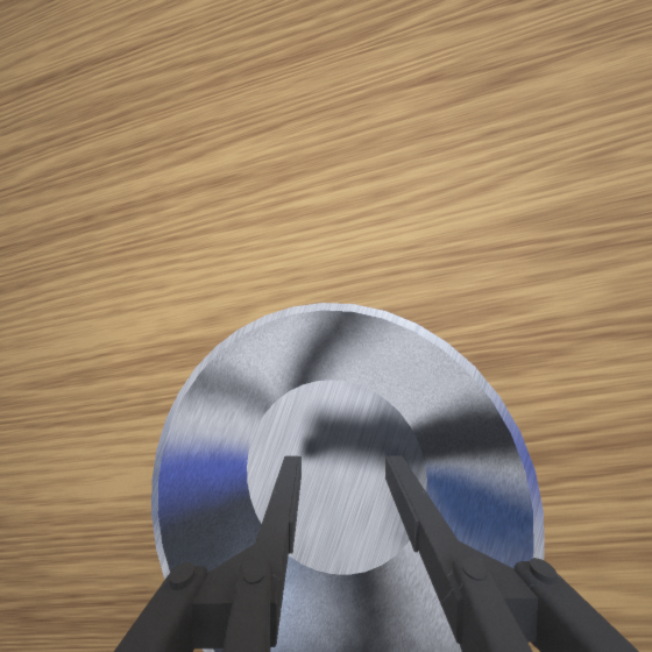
Which is the closer of the two, the point at (466, 14) or the plate at (342, 432)?
a) the plate at (342, 432)
b) the point at (466, 14)
Answer:
a
For the point at (495, 327) and the point at (176, 299), whose distance to the camera is larger?
a) the point at (495, 327)
b) the point at (176, 299)
Answer:
b
Where along the depth axis is the point at (108, 504), counting from the camera?
a) 14cm
b) 7cm
Answer:
a
